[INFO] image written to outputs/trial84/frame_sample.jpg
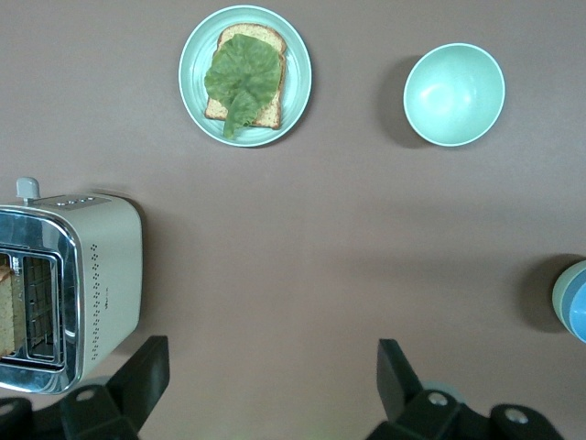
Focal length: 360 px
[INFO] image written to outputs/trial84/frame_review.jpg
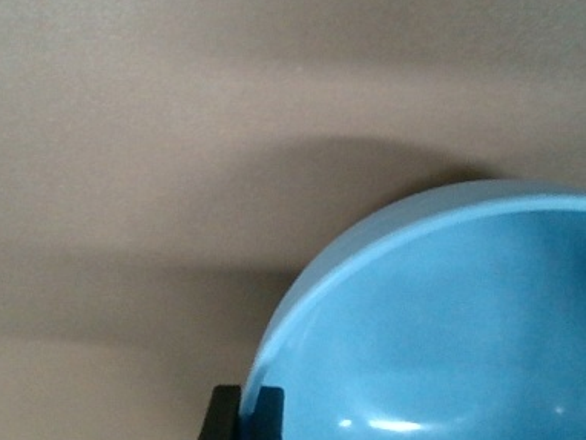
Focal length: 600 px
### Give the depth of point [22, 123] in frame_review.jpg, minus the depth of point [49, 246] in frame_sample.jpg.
-253 mm

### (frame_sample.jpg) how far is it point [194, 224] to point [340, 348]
Roughly 332 mm

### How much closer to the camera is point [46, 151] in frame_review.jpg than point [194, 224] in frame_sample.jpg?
415 mm

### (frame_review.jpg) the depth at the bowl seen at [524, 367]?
Roughly 186 mm

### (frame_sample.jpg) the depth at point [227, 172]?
Roughly 575 mm

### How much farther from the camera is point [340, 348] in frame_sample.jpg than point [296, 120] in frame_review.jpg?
443 mm

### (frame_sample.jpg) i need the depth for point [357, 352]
Roughly 616 mm

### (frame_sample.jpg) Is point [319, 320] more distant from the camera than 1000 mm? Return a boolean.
False

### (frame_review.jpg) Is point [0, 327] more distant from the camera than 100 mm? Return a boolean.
True

